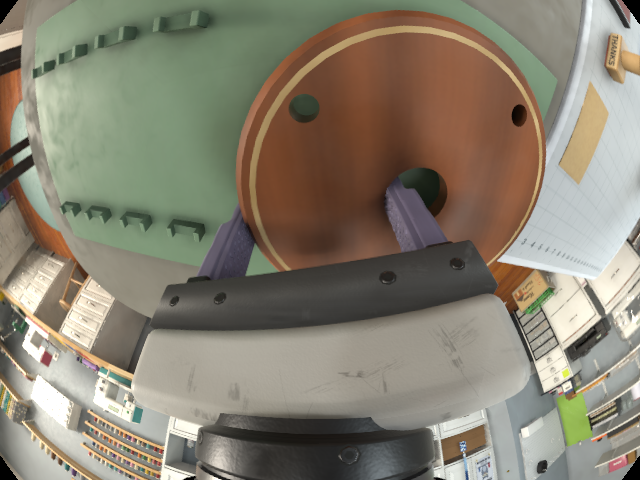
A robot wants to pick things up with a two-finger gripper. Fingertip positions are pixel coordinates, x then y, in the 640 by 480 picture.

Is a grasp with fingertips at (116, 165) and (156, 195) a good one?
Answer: No

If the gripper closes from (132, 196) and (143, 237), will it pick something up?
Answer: Yes

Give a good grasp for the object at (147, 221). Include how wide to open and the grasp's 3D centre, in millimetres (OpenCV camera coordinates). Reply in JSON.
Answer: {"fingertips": [[118, 212], [159, 225]], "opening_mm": 53, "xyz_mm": [-170, -20, 170]}

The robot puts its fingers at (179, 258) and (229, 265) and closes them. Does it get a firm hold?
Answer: No

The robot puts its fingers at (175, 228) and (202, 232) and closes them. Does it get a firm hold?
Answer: No

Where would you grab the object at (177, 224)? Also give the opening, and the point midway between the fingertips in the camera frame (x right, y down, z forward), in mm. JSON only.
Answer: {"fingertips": [[185, 211], [191, 241]], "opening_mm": 33, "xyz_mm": [-114, -11, 179]}

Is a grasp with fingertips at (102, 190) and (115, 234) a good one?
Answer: Yes

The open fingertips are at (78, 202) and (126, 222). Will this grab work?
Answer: No

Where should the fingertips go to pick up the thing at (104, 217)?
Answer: [[96, 226], [109, 199]]

